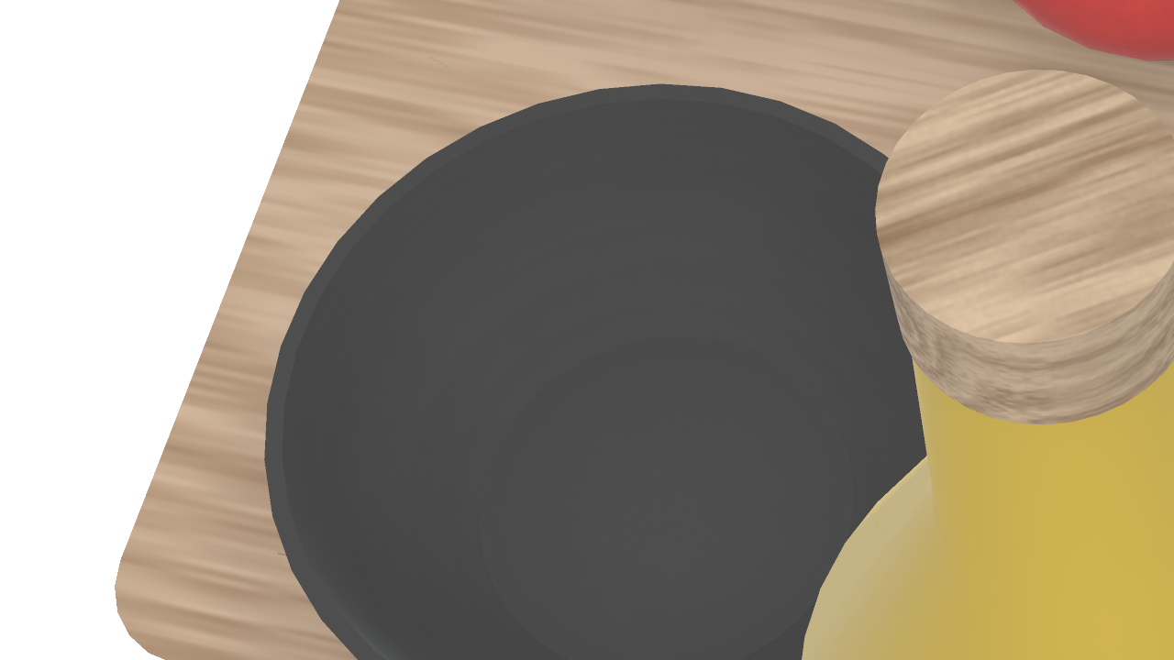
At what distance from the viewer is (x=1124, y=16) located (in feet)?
2.37

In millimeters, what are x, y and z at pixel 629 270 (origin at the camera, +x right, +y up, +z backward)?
(7, 10, -744)

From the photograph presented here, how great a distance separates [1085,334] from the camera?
15.66 inches

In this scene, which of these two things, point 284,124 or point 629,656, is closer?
point 629,656

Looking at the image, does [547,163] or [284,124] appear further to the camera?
[284,124]

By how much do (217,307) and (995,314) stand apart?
1.28 m

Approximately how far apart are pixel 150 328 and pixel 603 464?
3.114 ft

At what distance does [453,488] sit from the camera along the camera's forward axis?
0.73 m

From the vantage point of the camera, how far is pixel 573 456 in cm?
73.9

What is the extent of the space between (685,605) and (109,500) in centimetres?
93.7

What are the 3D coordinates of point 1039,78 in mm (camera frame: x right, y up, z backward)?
(44, 24, -412)

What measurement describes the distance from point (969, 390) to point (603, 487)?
0.33 metres

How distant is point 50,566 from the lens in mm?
1627

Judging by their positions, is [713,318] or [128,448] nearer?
[713,318]

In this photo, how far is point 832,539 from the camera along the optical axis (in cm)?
72.2

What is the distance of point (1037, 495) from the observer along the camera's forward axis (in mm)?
428

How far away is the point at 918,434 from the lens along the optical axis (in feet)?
2.35

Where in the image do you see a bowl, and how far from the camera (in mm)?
(596,387), 744 mm
